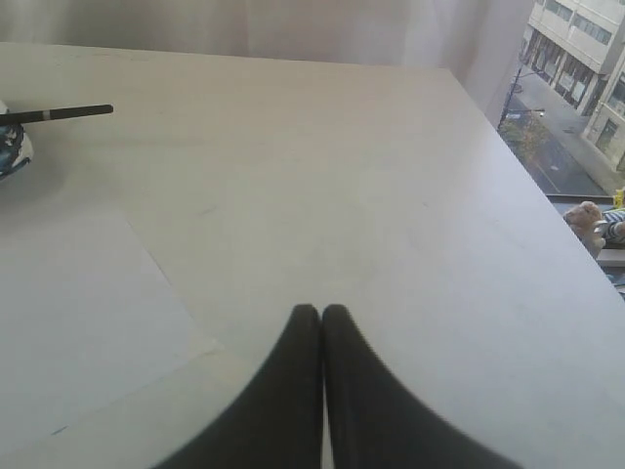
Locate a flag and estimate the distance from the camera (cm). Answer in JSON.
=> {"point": null, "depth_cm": null}
